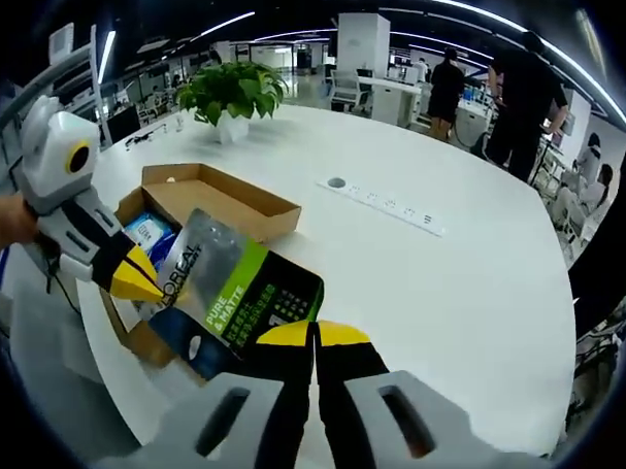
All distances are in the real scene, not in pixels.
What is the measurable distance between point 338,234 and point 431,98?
8.452 feet

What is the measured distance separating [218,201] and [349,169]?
0.32 metres

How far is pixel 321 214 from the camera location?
1.312 ft

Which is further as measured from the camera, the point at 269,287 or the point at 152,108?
the point at 152,108

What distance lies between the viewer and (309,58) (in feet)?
14.69

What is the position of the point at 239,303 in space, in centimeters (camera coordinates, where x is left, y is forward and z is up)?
(5.4, 14.8, -5.1)

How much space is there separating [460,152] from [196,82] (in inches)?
38.06

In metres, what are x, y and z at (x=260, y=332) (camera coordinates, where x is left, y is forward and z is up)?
(0.037, 0.139, -0.069)

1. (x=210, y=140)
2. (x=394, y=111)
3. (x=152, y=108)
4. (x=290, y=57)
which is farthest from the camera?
(x=290, y=57)

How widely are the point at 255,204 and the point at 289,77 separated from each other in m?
5.87

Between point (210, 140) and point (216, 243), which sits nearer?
point (216, 243)

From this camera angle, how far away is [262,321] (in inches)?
5.58

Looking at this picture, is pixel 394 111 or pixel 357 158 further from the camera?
pixel 394 111

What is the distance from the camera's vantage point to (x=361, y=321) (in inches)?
10.11

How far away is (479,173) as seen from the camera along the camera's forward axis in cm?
55.8

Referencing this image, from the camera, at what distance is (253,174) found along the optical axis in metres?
0.51

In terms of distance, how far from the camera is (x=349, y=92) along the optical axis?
269.1cm

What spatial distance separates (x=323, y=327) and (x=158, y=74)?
7211 millimetres

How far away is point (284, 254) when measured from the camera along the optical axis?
0.33 meters

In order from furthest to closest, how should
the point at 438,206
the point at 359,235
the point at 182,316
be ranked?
1. the point at 438,206
2. the point at 359,235
3. the point at 182,316

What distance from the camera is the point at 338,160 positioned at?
55.9 cm

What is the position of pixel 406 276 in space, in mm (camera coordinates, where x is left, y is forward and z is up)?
(-141, 302, -65)

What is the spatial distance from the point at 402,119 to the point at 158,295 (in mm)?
3332
